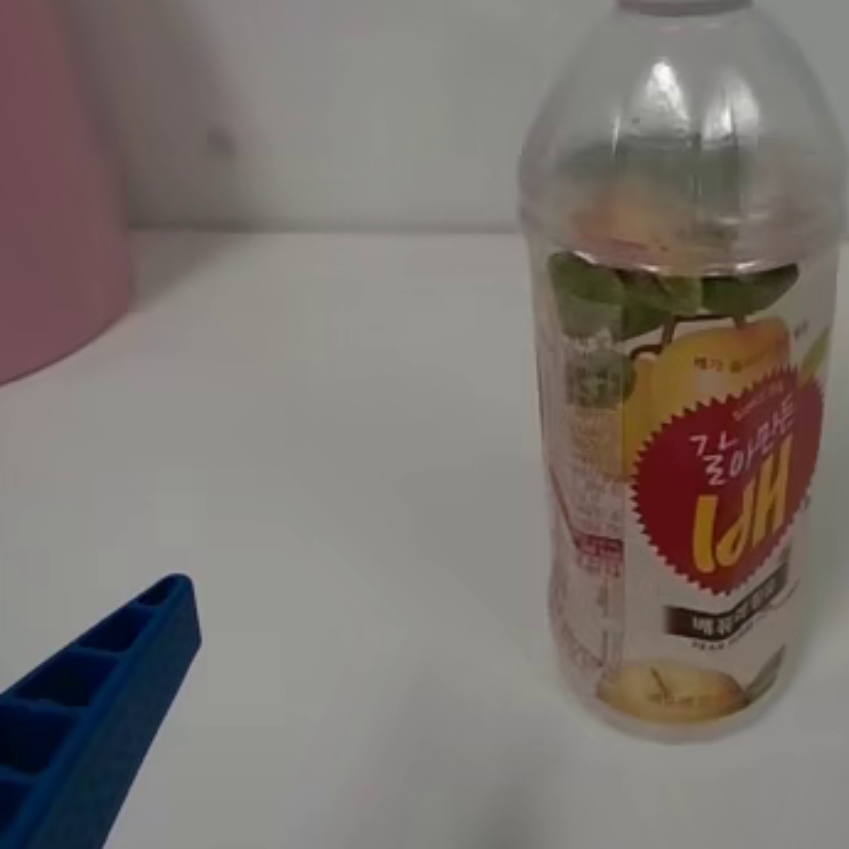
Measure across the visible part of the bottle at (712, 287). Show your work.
Real span: about 6.0 cm
Opposite edges: (535, 287), (833, 287)
Span in the image = 833 - 535 = 298 px
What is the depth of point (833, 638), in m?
0.28
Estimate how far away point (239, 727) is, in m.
0.26
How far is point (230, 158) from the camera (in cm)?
50.5
